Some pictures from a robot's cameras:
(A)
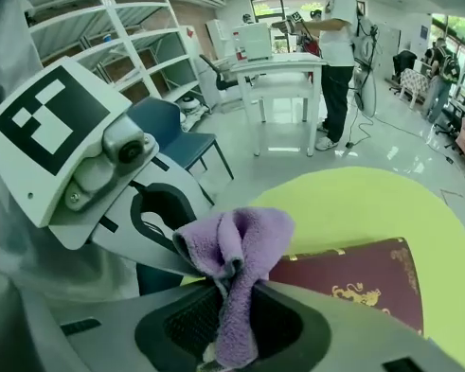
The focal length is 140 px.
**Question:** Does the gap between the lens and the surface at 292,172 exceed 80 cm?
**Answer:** yes

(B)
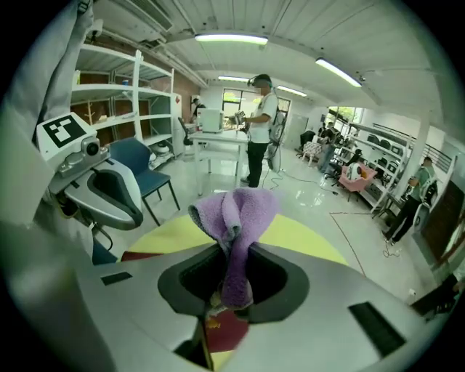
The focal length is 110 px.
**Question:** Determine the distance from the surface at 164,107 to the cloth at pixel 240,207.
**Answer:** 308 cm

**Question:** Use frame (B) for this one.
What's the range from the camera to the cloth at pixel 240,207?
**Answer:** 11 cm

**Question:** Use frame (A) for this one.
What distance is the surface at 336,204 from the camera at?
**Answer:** 19 cm

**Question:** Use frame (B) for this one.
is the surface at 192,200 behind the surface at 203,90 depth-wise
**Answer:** no

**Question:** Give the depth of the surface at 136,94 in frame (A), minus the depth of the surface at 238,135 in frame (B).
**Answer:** 50 cm

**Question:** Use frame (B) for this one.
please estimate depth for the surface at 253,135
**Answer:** 133 cm

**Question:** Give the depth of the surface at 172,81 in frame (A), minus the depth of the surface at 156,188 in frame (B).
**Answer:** 134 cm

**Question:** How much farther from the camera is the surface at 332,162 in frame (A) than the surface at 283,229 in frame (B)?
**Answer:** 90 cm

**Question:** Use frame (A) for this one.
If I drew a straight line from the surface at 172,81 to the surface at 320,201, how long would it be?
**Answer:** 301 cm

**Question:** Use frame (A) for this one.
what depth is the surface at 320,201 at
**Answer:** 20 cm

